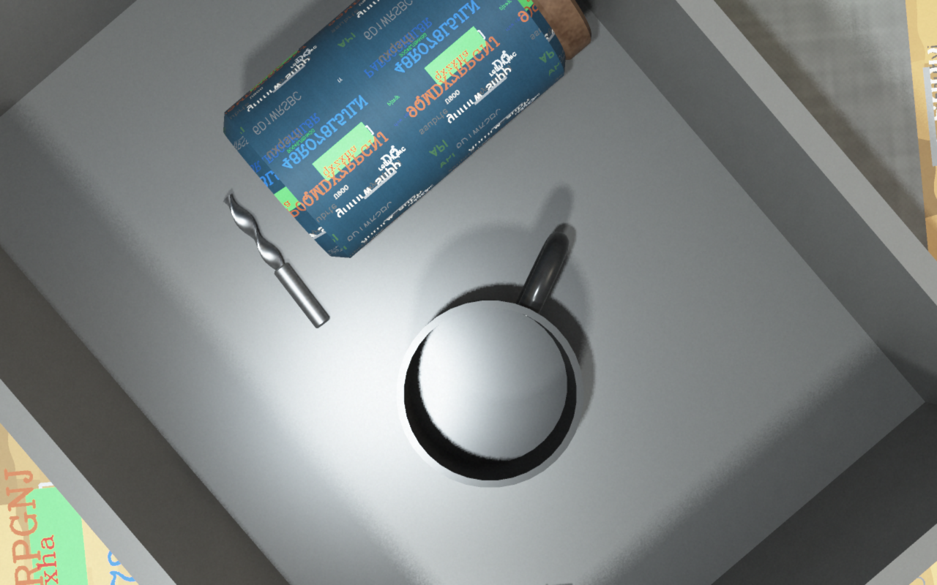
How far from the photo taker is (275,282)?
0.804 m

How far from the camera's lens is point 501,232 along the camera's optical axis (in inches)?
31.65

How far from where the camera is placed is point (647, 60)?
773 mm

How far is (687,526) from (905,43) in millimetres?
246

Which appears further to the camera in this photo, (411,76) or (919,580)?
(919,580)

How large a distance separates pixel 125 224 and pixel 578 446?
23.4cm

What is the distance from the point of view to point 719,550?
80.4cm

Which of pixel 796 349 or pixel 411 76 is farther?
pixel 796 349

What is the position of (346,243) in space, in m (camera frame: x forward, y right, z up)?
(0.733, -0.051, 0.021)

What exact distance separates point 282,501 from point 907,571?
29.8 cm

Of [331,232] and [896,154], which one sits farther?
[896,154]

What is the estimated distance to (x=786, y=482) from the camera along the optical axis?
2.638 ft

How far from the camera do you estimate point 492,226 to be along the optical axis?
80.4 cm

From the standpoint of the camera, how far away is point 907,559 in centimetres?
63.7

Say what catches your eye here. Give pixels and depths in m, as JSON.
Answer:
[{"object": "mug", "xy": [493, 385], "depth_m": 0.800}]

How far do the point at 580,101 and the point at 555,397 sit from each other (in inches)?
5.42

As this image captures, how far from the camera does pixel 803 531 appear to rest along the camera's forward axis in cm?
76.4

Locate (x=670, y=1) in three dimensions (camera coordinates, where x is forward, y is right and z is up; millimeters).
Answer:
(646, 75, 108)
